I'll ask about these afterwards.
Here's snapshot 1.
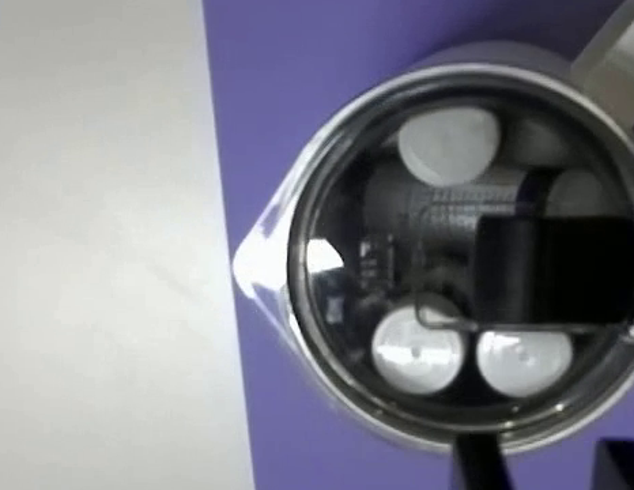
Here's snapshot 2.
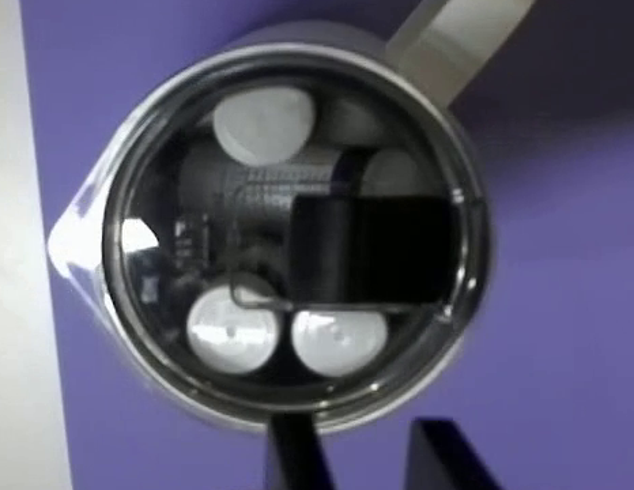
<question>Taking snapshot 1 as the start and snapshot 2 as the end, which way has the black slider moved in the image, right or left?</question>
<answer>Left</answer>
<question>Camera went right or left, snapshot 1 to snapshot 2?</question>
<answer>Right</answer>
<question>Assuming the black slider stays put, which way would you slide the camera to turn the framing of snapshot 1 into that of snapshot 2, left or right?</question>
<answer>Right</answer>
